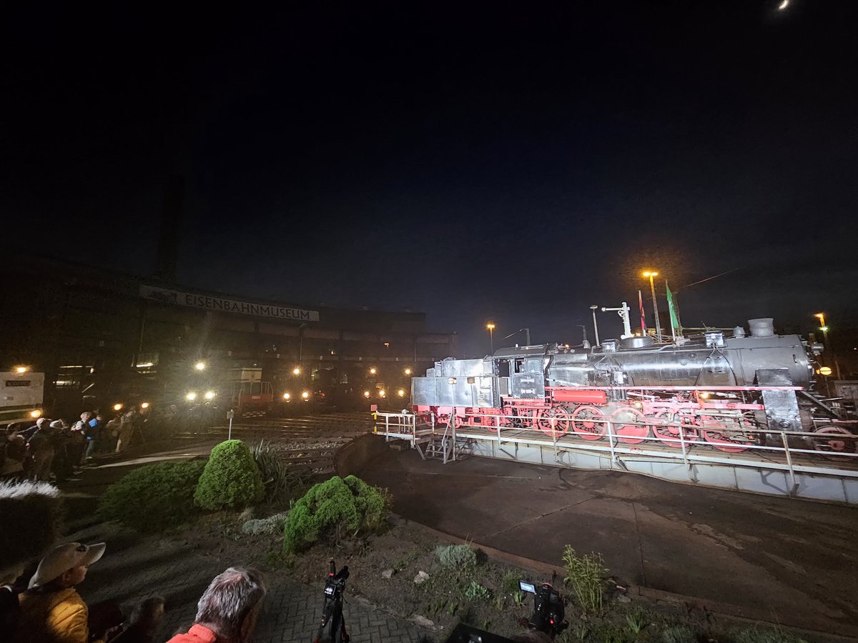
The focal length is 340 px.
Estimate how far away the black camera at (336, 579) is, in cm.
291.6
